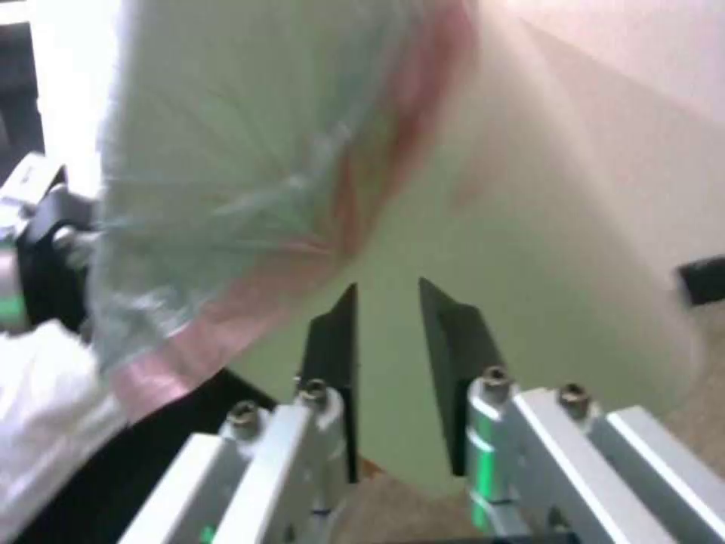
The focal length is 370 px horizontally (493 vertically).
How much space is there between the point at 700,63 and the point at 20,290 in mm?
715

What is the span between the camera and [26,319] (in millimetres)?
223

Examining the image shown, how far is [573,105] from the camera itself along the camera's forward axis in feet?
1.878

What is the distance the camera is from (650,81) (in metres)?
0.506

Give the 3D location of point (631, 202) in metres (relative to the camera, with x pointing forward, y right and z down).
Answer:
(0.568, 0.416, -0.082)

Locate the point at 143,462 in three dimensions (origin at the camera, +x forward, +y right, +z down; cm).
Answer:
(56.4, -34.1, 21.8)

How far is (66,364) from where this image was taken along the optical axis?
0.492m

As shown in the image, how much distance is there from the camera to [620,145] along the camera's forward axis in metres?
0.553

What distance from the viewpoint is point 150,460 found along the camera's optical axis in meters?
0.571

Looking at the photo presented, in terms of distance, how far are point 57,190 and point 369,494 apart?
0.574m

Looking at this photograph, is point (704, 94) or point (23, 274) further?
point (704, 94)

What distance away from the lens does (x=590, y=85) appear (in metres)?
0.551

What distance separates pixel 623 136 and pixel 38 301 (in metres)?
0.691

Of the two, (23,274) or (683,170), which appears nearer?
(23,274)

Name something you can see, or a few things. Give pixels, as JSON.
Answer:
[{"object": "tilting trash can", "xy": [498, 257]}]

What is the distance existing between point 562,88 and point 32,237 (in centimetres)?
65.3

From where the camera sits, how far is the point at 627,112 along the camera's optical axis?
0.534 metres
